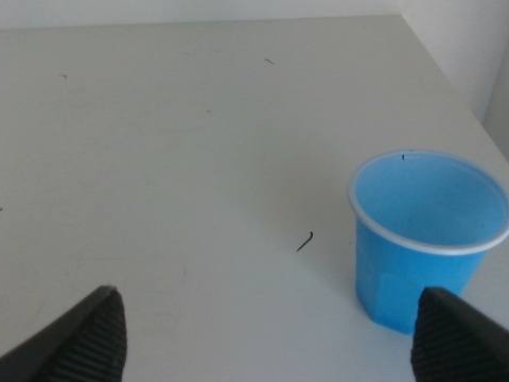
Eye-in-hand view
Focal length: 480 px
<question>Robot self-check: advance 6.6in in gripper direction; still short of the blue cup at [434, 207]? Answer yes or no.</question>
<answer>No.</answer>
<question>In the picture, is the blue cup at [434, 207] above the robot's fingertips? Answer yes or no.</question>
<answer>Yes.</answer>
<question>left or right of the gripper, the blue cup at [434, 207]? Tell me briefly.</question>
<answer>With respect to the fingers, the blue cup at [434, 207] is located on the right.</answer>
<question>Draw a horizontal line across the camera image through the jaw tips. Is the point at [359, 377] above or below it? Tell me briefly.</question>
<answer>The point at [359, 377] appears below the jaw tips in the camera image.</answer>
